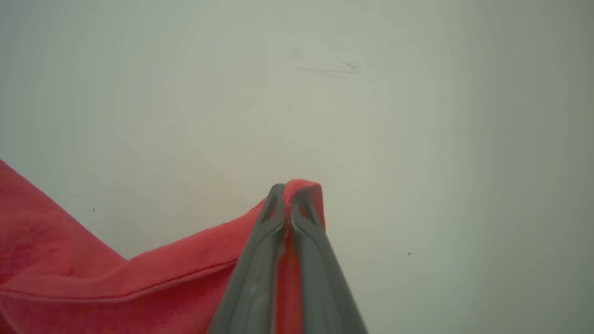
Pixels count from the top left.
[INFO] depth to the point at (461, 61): 371 mm
